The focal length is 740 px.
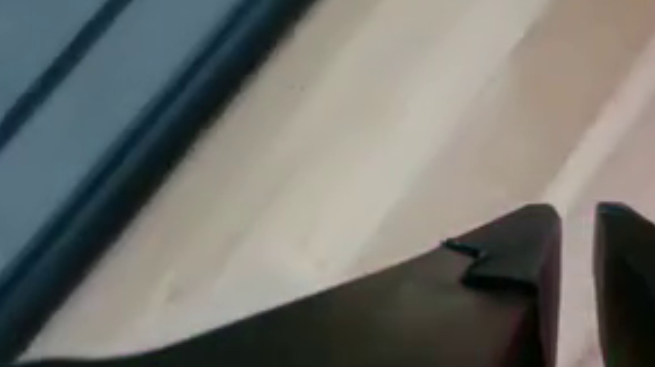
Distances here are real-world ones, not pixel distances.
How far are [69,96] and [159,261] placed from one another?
1.57 meters

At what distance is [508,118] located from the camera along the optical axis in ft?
0.90

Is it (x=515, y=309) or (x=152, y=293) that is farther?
(x=152, y=293)

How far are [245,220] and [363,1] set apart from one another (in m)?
0.11

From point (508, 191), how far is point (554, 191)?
1.7 centimetres

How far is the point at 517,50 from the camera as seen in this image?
282 mm

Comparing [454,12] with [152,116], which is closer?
[454,12]

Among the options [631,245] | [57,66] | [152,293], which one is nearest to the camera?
[631,245]

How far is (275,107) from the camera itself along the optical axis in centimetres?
32.4

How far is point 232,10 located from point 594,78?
0.16 metres

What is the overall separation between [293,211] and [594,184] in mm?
118

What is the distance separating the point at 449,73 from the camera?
0.29m

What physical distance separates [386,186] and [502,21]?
0.08m

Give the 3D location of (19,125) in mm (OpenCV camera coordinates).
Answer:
(-677, -137, 1815)

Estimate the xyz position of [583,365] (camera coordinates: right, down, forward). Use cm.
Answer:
(8.2, 5.9, 23.0)

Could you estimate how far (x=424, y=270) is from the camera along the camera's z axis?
0.265 feet

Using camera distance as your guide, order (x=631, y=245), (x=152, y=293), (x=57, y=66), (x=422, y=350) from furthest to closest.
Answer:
(x=57, y=66) → (x=152, y=293) → (x=631, y=245) → (x=422, y=350)

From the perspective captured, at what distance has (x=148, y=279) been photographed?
318mm

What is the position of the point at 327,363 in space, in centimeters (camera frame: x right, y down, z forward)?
(0.0, 1.4, 6.1)

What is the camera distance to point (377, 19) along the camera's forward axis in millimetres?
318

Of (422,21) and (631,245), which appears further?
(422,21)

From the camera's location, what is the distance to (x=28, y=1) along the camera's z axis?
6.442 ft

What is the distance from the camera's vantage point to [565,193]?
9.96 inches
